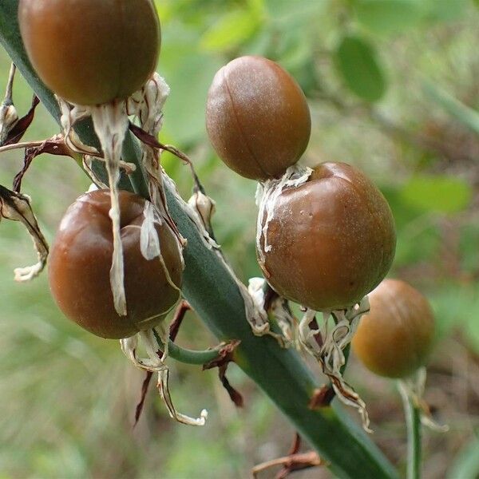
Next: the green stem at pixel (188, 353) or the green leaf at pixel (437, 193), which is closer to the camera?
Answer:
Looks like the green stem.
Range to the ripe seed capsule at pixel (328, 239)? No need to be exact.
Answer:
Looks like 12 cm.
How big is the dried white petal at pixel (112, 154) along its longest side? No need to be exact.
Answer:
Approximately 2 cm.
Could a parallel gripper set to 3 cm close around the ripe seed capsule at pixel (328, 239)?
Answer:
yes
